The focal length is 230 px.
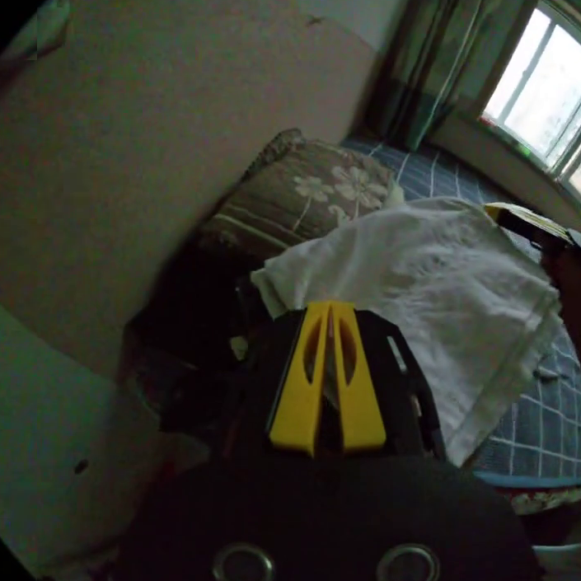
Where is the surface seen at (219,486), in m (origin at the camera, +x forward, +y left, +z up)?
(0.044, 0.020, -0.047)

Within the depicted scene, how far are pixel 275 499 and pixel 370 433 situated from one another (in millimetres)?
33

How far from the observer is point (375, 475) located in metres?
0.041

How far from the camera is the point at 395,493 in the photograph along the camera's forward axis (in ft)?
0.120

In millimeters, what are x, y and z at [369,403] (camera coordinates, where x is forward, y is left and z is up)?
(66, -25, -36)

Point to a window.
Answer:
(567,100)

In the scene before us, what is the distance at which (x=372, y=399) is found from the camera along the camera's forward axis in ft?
0.221

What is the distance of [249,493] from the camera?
0.042 m

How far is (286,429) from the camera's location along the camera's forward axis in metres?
0.062

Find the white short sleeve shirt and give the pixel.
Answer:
(426, 282)

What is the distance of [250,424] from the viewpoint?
0.212ft

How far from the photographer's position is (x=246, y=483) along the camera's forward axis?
45 mm

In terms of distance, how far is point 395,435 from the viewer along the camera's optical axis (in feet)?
0.182

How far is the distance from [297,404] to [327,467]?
0.025 m
